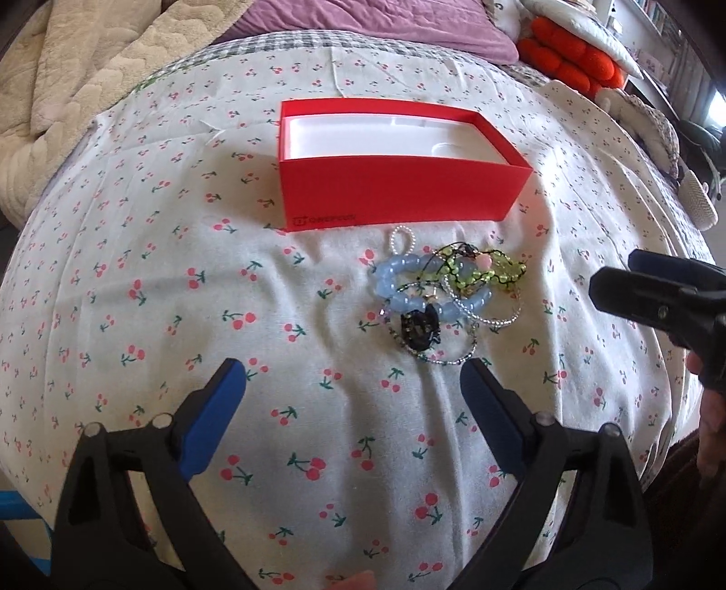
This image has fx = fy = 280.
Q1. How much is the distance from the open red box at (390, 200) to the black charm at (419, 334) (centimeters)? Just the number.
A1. 8.7

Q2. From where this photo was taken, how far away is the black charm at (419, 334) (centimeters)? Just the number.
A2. 14.8

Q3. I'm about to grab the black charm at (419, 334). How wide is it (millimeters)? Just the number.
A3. 22

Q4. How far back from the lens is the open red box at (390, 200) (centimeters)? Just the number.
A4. 17.4

